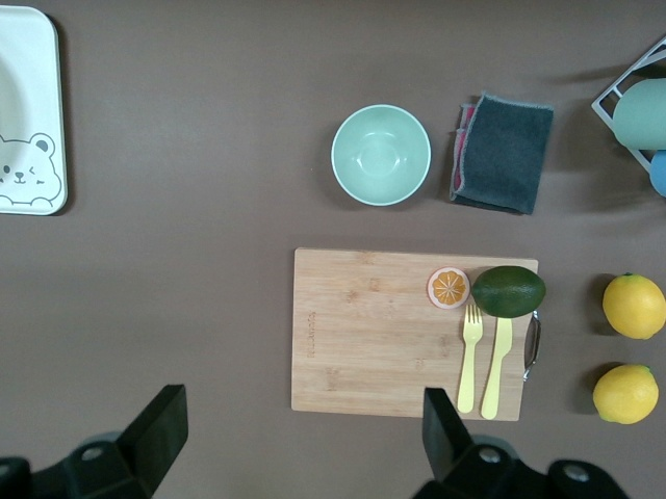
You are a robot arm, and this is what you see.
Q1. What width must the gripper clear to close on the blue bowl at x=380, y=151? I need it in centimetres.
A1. 12.0 centimetres.

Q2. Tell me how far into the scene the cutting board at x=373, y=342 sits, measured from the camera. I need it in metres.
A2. 0.562 metres.

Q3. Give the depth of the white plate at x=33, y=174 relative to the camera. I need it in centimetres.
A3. 55.4 centimetres.

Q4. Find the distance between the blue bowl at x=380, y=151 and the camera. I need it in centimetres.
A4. 52.0 centimetres.

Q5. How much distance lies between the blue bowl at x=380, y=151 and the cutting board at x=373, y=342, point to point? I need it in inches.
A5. 10.2 inches.

